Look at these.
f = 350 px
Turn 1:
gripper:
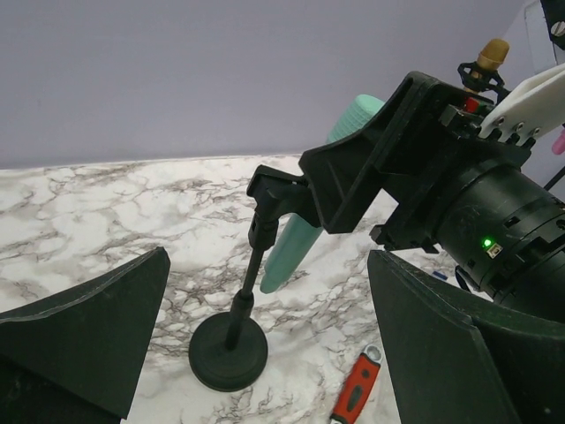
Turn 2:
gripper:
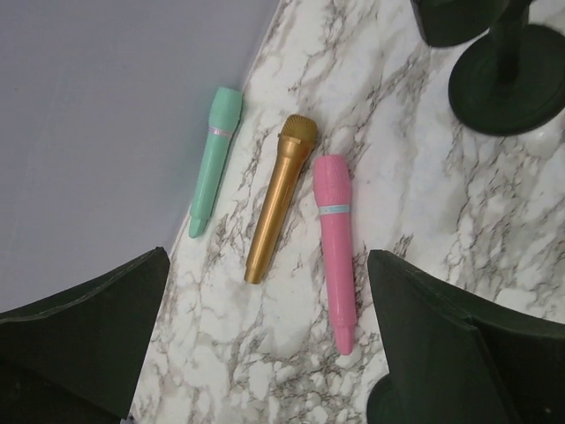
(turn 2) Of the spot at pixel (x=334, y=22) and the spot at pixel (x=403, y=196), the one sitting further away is the spot at pixel (x=334, y=22).
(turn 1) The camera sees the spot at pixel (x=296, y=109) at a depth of 768 mm.
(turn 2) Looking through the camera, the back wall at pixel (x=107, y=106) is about 414 mm away.
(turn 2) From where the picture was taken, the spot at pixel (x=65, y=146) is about 402 mm away.
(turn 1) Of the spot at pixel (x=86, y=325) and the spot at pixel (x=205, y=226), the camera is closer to the spot at pixel (x=86, y=325).
